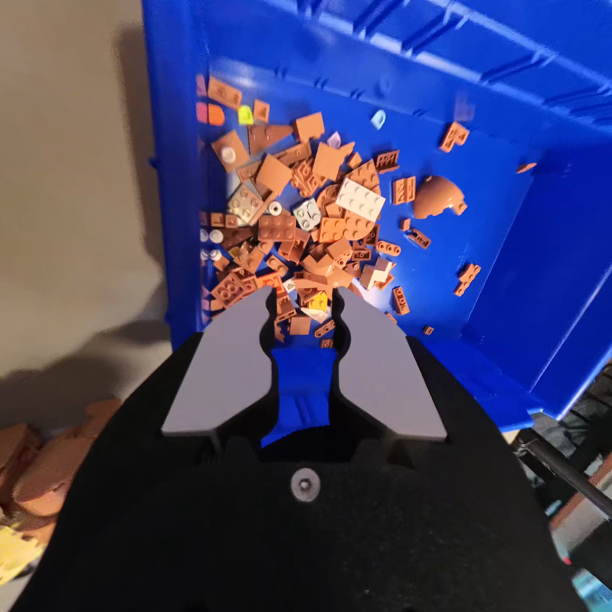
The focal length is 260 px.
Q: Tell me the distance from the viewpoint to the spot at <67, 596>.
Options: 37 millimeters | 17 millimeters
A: 37 millimeters
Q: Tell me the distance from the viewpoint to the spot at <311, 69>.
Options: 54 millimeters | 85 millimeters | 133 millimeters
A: 133 millimeters
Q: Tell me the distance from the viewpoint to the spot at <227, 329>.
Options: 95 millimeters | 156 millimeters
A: 95 millimeters
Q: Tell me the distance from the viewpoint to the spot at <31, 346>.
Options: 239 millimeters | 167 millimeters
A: 167 millimeters
